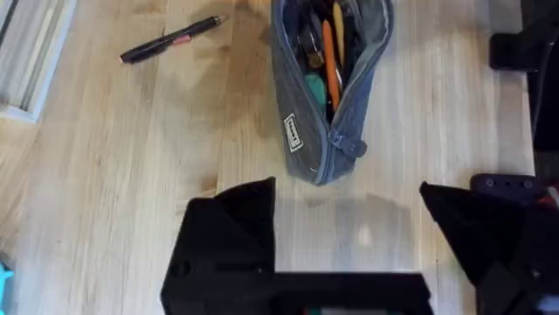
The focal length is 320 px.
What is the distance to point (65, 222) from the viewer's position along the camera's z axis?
14.91 inches

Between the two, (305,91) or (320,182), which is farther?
(320,182)

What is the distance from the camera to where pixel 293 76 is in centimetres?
31.1

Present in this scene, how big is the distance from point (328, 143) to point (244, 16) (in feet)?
0.740

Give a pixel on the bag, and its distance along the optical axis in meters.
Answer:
(327, 87), 0.355 meters

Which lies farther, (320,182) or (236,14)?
(236,14)

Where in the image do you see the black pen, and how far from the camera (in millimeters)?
(171,39), 409 millimeters

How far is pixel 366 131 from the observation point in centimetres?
37.6

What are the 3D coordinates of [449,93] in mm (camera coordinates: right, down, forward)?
(206, -81, 381)

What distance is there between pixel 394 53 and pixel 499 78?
0.127 m

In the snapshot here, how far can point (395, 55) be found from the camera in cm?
39.3

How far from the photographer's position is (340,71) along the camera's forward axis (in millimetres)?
357

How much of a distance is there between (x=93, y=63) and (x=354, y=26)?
0.330 meters

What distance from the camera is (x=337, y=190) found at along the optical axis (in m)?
0.365

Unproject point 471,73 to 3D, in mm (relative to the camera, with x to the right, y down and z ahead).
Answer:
(235, -105, 384)

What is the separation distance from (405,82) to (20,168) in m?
0.484

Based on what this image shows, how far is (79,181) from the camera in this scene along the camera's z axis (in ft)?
1.263

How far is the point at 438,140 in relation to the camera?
370 mm
